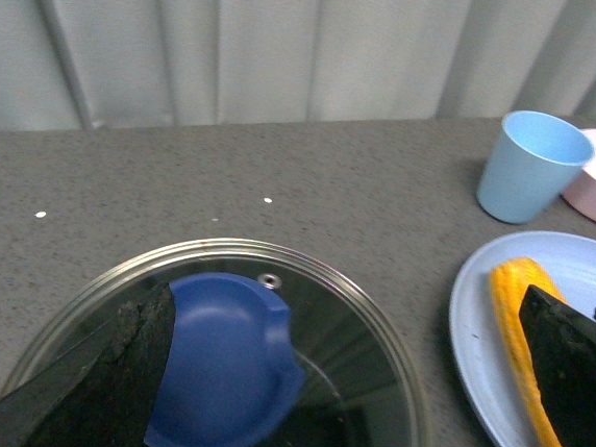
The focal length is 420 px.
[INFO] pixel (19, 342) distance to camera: 267 mm
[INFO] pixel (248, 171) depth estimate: 405 mm
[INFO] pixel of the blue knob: (224, 367)
